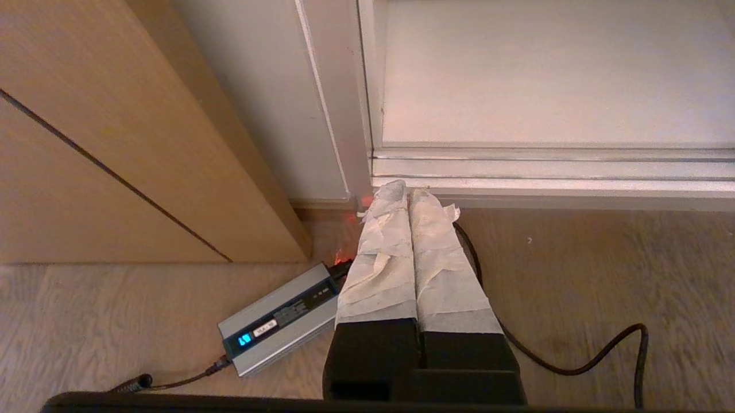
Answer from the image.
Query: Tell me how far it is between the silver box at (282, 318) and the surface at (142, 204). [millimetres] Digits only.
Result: 266
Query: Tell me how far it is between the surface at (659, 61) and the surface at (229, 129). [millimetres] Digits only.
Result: 873
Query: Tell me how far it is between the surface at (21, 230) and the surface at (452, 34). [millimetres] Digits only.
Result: 862
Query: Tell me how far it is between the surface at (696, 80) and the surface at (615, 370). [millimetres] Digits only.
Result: 596
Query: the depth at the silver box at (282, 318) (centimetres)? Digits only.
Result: 59.6
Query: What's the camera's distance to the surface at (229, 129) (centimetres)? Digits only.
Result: 35.1
